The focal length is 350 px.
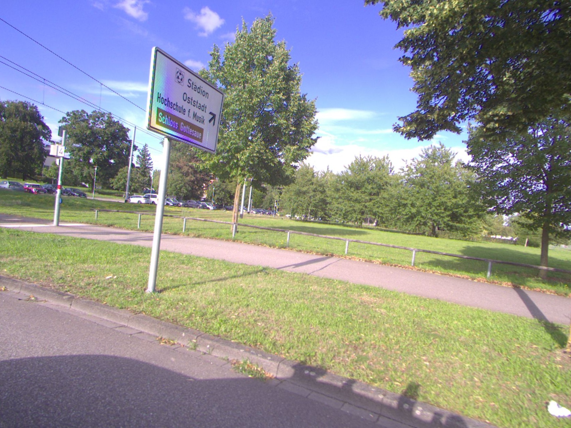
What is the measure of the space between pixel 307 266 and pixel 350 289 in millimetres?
2553

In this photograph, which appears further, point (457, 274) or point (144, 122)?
point (457, 274)

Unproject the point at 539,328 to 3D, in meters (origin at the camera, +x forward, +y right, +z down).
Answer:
(5.51, 4.19, 1.82)

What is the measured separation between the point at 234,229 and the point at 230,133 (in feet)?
13.8

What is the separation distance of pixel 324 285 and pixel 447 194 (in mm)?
31151

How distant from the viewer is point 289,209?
162 ft

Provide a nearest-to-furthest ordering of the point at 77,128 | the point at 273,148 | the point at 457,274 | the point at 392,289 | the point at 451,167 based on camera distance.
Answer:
the point at 392,289, the point at 457,274, the point at 273,148, the point at 451,167, the point at 77,128

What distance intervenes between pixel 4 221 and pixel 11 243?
23.8 feet

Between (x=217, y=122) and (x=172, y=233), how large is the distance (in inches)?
362

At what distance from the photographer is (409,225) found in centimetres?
3744

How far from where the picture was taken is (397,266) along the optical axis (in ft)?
37.1

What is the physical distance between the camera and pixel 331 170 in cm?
4927

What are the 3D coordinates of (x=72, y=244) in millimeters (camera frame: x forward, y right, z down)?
(9042, -5241, 743)

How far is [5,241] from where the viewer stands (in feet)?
27.9

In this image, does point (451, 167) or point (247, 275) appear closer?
point (247, 275)

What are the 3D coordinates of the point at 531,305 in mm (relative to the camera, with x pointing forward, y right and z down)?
(7493, 5502, 1965)

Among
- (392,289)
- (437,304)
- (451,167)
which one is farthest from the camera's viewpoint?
(451,167)

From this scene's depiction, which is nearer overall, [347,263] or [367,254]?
[347,263]

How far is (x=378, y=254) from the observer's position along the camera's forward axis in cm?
1390

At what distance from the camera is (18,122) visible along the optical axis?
72808mm

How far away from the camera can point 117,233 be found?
13.4m

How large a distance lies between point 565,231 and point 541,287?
2129mm

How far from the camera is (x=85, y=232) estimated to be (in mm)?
12539
